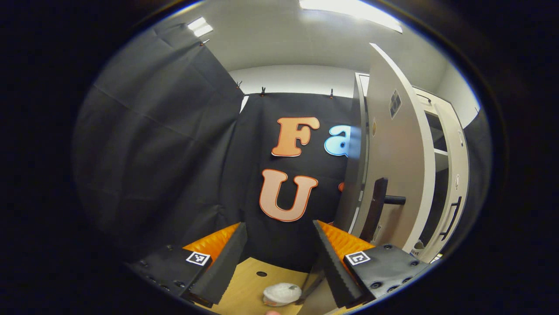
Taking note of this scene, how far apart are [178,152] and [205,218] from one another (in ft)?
1.506

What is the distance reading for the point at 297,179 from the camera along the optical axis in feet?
2.552

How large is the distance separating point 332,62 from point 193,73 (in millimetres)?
1780

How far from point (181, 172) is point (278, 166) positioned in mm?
549

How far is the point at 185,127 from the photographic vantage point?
1.880 feet

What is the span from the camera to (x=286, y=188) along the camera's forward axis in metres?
0.782

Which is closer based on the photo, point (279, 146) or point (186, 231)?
point (186, 231)

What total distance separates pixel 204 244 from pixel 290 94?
1165 millimetres

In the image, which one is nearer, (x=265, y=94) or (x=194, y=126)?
(x=194, y=126)

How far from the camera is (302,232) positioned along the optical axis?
0.689 meters

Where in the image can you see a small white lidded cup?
(281, 294)

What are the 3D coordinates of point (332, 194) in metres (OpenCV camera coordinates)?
(0.295, 0.212, 0.708)

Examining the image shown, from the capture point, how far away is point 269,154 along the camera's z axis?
878mm

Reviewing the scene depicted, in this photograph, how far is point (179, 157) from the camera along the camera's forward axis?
1.818 feet

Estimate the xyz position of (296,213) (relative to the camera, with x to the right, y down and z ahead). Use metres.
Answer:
(0.097, 0.333, 0.724)

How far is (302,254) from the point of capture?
65.4 cm

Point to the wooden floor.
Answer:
(244, 288)

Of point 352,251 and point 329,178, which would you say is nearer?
point 352,251

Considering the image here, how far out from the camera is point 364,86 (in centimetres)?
37.4
